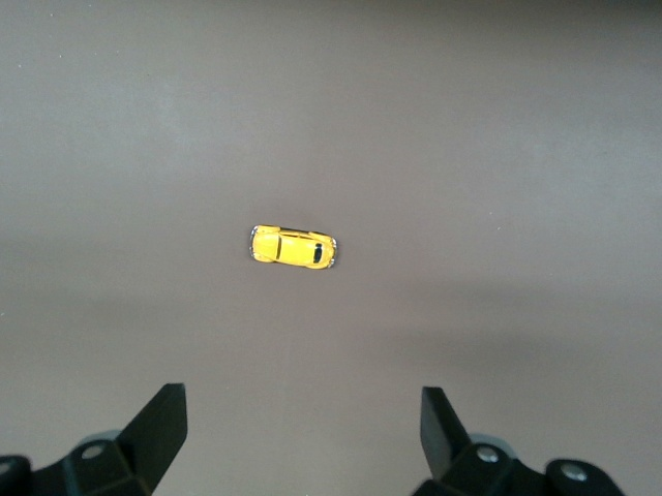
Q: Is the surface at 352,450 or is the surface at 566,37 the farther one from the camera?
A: the surface at 352,450
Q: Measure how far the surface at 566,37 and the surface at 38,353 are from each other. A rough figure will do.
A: 826 mm
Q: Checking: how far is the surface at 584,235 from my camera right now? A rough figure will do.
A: 532 mm
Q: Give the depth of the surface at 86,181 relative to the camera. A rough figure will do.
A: 529 mm
